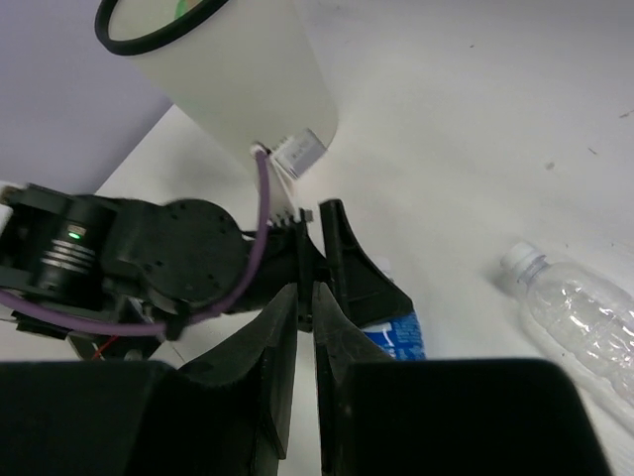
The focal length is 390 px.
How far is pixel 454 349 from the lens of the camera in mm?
364

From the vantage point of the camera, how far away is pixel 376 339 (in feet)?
0.297

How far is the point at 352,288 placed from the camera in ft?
0.987

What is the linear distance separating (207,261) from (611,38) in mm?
509

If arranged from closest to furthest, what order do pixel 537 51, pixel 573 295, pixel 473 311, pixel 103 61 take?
1. pixel 573 295
2. pixel 473 311
3. pixel 537 51
4. pixel 103 61

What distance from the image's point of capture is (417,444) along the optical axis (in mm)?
35

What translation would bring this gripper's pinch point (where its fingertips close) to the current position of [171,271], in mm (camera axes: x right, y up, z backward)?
(-71, 3, -54)

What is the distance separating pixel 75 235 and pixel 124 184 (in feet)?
1.639

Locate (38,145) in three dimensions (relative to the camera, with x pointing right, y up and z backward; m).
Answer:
(-0.458, 0.156, -0.631)

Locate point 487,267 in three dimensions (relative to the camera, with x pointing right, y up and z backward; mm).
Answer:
(166, -26, -383)

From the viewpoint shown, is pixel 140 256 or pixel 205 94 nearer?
pixel 140 256

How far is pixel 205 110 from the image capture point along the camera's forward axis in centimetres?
40.9

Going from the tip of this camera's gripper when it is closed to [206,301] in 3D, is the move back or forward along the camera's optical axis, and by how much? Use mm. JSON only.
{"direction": "forward", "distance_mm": 62}

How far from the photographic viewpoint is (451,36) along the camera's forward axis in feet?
1.733

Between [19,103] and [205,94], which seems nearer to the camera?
[205,94]

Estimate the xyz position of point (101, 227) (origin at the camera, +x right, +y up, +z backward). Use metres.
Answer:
(-0.131, 0.008, -0.235)

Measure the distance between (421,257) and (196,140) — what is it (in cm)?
43.2

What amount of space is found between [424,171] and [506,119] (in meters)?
0.108

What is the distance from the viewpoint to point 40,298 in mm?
220

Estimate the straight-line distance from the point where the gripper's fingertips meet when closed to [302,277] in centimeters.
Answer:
13.2

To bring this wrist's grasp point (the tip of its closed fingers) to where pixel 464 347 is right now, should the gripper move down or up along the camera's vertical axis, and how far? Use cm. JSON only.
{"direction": "down", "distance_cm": 8.0}

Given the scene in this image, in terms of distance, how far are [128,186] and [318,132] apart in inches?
14.65

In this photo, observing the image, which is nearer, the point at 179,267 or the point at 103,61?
the point at 179,267

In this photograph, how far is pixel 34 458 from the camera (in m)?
0.030

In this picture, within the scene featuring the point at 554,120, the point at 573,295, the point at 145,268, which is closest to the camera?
the point at 145,268

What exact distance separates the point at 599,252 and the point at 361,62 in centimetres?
40.2

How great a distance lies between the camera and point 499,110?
0.451 meters
